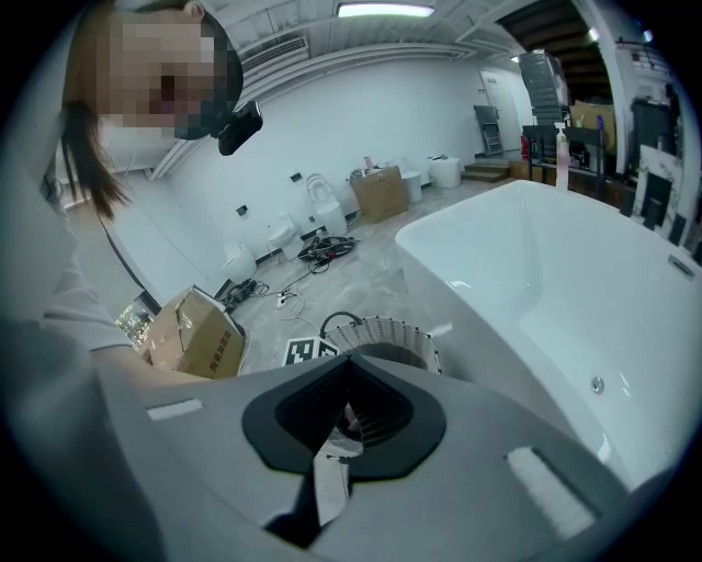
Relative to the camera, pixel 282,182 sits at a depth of two hundred forty-two centimetres.
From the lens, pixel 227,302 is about one hundred eighty-four centimetres away.
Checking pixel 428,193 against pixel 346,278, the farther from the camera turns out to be pixel 428,193.
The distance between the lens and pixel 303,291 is one hundred fifty-six centimetres.
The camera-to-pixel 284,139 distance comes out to two hundred seven centimetres.
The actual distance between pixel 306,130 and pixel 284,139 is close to thirty-eight centimetres.
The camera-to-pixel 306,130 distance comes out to two hundred six centimetres.
